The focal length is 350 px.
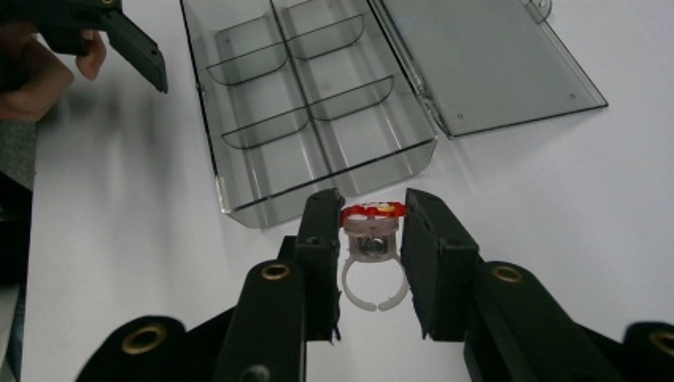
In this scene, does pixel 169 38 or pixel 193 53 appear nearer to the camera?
pixel 193 53

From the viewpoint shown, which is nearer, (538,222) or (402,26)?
(538,222)

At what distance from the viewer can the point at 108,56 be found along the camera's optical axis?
0.30 m

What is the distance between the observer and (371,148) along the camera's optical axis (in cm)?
24.0

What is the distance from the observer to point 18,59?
221 mm

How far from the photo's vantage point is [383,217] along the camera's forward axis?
0.09 metres

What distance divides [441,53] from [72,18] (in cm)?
23.3

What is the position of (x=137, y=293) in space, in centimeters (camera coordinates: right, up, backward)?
(-12.9, -6.7, -22.3)

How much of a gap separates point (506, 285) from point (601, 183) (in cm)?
19.9

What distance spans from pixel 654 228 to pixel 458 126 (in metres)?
0.13

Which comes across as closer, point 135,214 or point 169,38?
point 135,214

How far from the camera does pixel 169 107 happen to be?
27.5 cm

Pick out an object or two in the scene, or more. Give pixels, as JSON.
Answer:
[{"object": "clear plastic compartment box", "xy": [318, 112]}]

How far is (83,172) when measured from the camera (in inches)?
10.29

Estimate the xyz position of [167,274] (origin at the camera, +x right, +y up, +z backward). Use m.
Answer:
(-0.111, -0.055, -0.226)

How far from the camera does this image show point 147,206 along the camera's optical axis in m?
0.25

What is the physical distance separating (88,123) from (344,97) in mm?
212

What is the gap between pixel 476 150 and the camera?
0.23 metres
